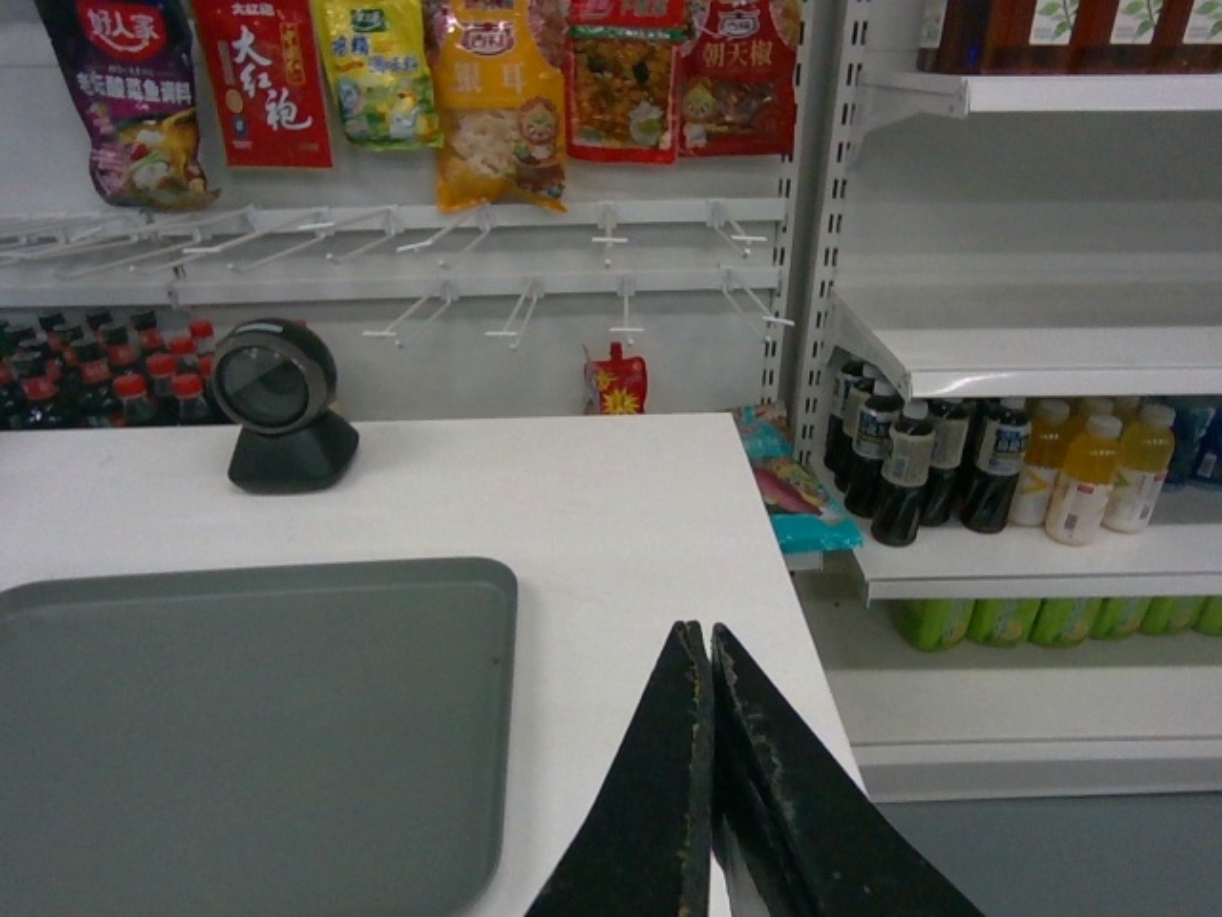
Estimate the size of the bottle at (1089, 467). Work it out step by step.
Physical span ≈ 18.7 cm
Opposite edges: (1065, 544), (1106, 415)
Apparent span = √((1106 − 1065)² + (544 − 415)²) = 135 px
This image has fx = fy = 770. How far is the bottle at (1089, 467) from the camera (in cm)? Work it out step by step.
Distance = focal length × physical span / apparent span = 770 × 18.7 / 135 = 106.7 cm
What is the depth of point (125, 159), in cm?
97.3
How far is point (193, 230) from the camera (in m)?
1.047
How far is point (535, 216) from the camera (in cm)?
106.1
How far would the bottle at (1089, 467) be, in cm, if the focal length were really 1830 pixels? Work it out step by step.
Distance = focal length × physical span / apparent span = 1830 × 18.7 / 135 = 253.5 cm
